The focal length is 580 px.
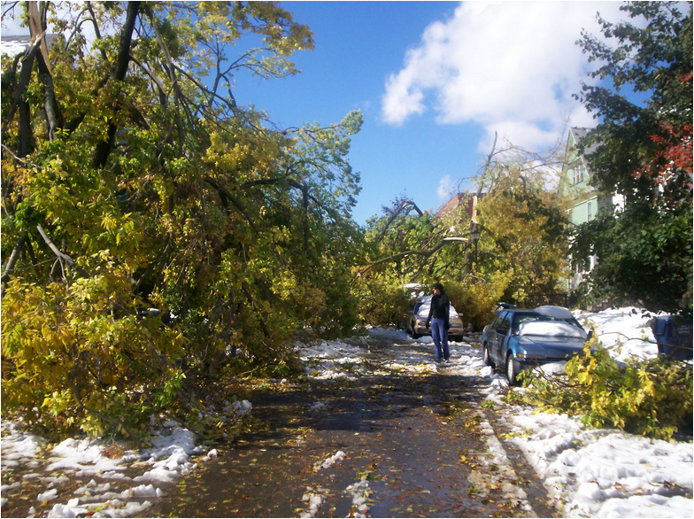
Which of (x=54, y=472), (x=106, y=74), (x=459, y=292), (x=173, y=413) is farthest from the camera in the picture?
(x=459, y=292)

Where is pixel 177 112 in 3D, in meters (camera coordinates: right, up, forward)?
(-2.62, 2.28, 8.91)

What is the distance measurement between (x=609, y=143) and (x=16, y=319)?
9324 millimetres

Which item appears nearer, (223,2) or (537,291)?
(223,2)

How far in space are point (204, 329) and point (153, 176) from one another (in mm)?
2470

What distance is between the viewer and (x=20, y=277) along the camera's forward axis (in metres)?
6.67

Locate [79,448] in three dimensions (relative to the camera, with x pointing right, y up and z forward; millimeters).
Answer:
(-2830, -1997, 6090)

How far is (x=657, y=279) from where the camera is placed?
9.39 metres

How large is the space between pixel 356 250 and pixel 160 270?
820 centimetres

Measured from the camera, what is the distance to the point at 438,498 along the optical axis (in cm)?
493

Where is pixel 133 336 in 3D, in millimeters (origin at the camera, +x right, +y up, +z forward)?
(-2254, -817, 6074)

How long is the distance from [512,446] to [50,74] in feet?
26.7

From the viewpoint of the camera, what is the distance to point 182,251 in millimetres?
8969

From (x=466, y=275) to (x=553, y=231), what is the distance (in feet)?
40.1

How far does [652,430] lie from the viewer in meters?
6.70

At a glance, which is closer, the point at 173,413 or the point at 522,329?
the point at 173,413

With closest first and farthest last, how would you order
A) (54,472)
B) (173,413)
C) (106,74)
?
1. (54,472)
2. (173,413)
3. (106,74)

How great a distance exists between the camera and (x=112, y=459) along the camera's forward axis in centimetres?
580

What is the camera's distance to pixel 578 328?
38.3 ft

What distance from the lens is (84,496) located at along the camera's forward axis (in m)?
4.79

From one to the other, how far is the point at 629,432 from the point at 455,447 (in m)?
2.22

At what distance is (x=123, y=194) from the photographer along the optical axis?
959 cm
